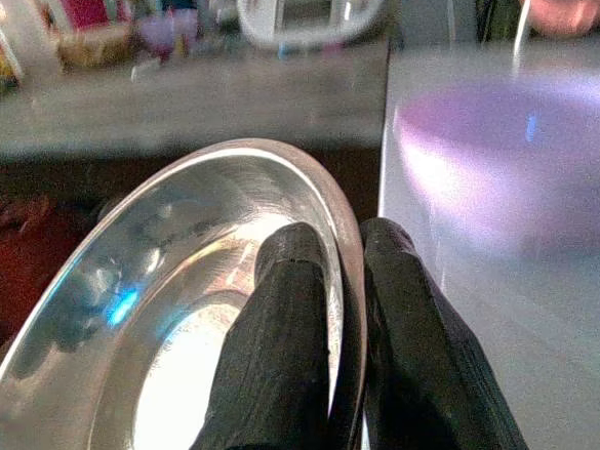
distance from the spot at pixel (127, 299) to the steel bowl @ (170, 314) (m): 0.02
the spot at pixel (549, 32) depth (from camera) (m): 0.59
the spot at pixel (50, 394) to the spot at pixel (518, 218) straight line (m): 0.20
